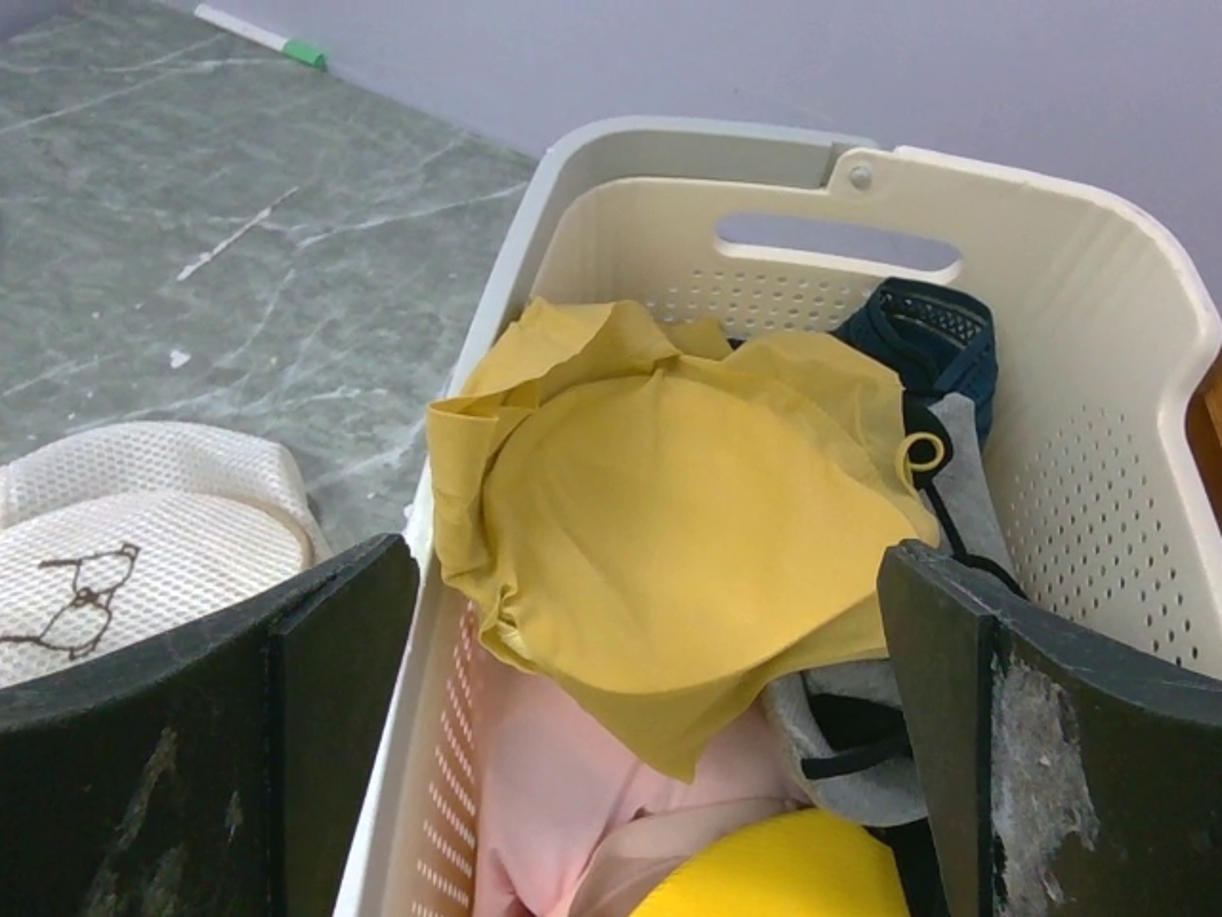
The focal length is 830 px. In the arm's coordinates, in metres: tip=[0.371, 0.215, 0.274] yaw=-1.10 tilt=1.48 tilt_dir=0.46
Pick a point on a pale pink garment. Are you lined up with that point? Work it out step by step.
Pale pink garment: at (560, 786)
Going straight down, the gripper lands at: (620, 709)
Offset right in the picture ≈ -0.016 m
Offset up in the picture ≈ -0.009 m
Picture right, in the arm's axes = (cos(yaw), sin(yaw)) = (cos(-1.10), sin(-1.10)) = (0.454, -0.891)
Picture up, in the arm's axes = (-sin(yaw), cos(yaw)) = (0.891, 0.454)
Move = offset right × picture right + offset up × picture up = -0.016 × (0.454, -0.891) + (-0.009) × (0.891, 0.454) = (-0.015, 0.010) m
Goal = tip + move = (0.371, 0.215) + (-0.015, 0.010) = (0.356, 0.225) m
Length of the move = √((-0.015)² + 0.010²) = 0.018 m
Lined up (within 0.02 m)? 0.018 < 0.02, so yes
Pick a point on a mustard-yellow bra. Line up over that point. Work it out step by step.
Mustard-yellow bra: at (694, 514)
Going straight down, the gripper lands at: (620, 709)
Offset right in the picture ≈ 0.021 m
Offset up in the picture ≈ 0.066 m
Picture right, in the arm's axes = (cos(yaw), sin(yaw)) = (cos(-1.10), sin(-1.10)) = (0.454, -0.891)
Picture up, in the arm's axes = (-sin(yaw), cos(yaw)) = (0.891, 0.454)
Move = offset right × picture right + offset up × picture up = 0.021 × (0.454, -0.891) + 0.066 × (0.891, 0.454) = (0.068, 0.011) m
Goal = tip + move = (0.371, 0.215) + (0.068, 0.011) = (0.439, 0.226) m
Length of the move = √(0.068² + 0.011²) = 0.069 m
Already lined up (within 0.02 m)? 0.069 ≥ 0.02, so no
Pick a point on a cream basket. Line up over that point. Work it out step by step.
Cream basket: at (713, 144)
Going straight down, the gripper lands at: (620, 709)
Offset right in the picture ≈ 0.028 m
Offset up in the picture ≈ 0.231 m
Picture right, in the arm's axes = (cos(yaw), sin(yaw)) = (cos(-1.10), sin(-1.10)) = (0.454, -0.891)
Picture up, in the arm's axes = (-sin(yaw), cos(yaw)) = (0.891, 0.454)
Move = offset right × picture right + offset up × picture up = 0.028 × (0.454, -0.891) + 0.231 × (0.891, 0.454) = (0.219, 0.080) m
Goal = tip + move = (0.371, 0.215) + (0.219, 0.080) = (0.590, 0.295) m
Length of the move = √(0.219² + 0.080²) = 0.233 m
Already lined up (within 0.02 m)? 0.233 ≥ 0.02, so no
